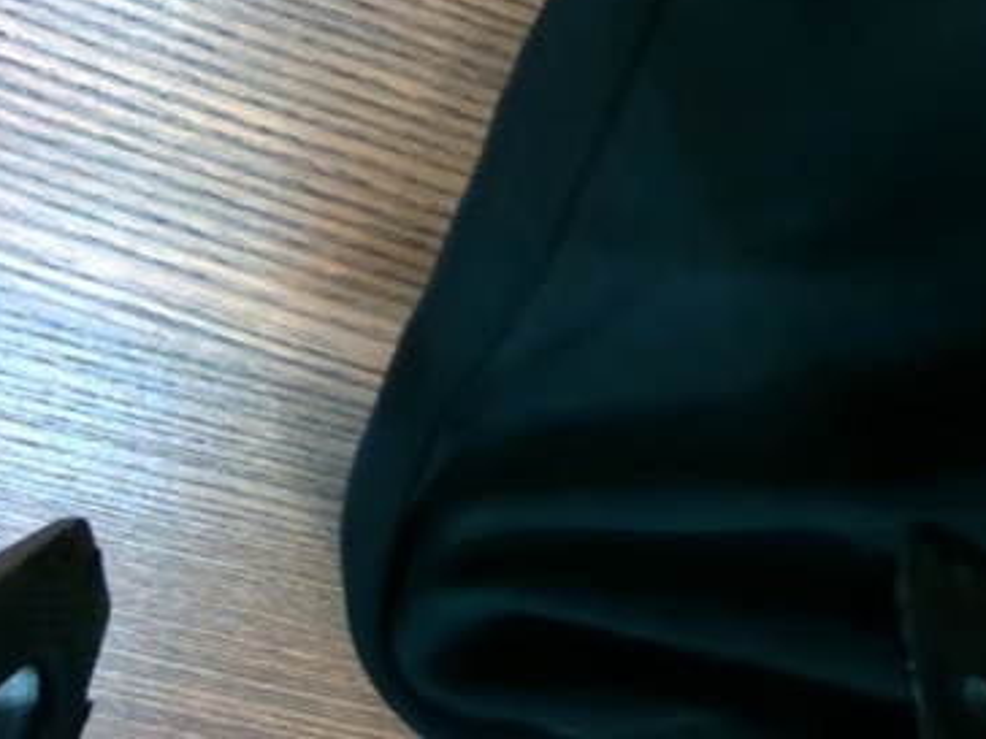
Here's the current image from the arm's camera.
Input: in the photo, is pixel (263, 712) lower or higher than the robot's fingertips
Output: Lower
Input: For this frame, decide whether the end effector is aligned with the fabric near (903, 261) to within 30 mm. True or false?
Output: False
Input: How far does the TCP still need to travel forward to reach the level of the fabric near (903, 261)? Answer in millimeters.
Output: 39
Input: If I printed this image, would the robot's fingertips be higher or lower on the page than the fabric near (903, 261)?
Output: Lower
